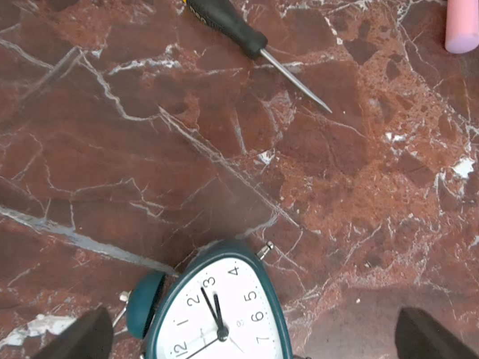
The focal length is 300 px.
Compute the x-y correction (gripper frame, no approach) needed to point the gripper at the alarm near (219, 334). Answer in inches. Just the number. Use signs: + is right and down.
(-0.7, 2.8)
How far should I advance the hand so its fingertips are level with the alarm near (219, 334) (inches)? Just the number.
1.8
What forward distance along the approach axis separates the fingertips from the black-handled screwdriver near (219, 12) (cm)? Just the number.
19.5
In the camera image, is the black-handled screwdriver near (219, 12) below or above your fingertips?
above
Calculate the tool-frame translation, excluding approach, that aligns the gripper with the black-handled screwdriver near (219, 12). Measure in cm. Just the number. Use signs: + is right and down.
(-2.5, -7.5)
